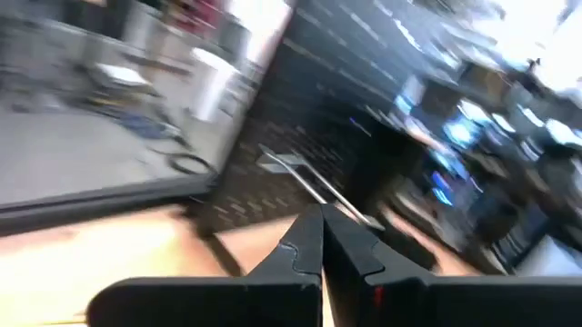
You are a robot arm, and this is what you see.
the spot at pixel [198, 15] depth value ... 256.6cm
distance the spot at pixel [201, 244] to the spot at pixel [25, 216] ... 15.0cm
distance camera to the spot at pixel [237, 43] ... 253.7cm
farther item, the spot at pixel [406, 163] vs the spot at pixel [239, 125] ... the spot at pixel [406, 163]
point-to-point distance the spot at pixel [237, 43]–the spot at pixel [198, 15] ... 43.5cm
